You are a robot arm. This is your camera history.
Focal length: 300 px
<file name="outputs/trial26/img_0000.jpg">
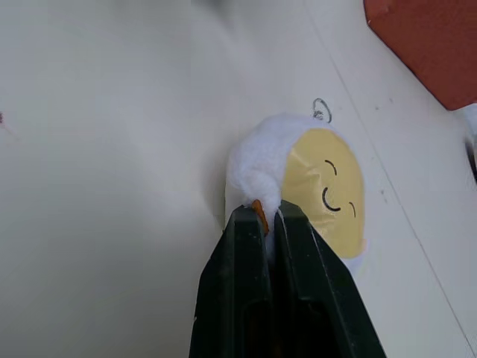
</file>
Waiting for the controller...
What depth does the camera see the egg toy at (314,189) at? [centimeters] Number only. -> 10.9
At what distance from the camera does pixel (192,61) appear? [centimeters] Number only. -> 14.4
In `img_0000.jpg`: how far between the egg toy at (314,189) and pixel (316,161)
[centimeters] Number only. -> 1.1
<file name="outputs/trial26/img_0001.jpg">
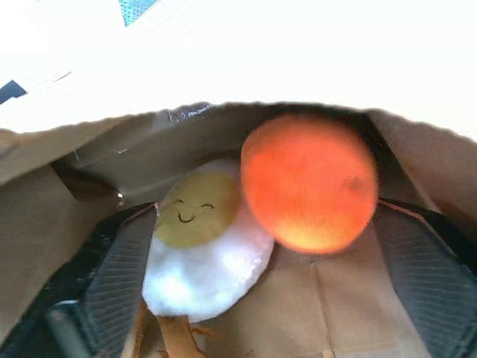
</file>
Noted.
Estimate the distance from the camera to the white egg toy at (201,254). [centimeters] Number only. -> 11.9
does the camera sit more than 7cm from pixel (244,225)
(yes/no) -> Yes.
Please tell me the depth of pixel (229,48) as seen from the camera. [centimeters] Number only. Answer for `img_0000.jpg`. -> 16.6
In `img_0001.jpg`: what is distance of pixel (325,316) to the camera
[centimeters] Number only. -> 12.1
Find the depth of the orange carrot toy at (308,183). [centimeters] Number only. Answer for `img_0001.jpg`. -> 8.5
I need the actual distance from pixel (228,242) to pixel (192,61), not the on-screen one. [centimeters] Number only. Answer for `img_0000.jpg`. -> 10.5
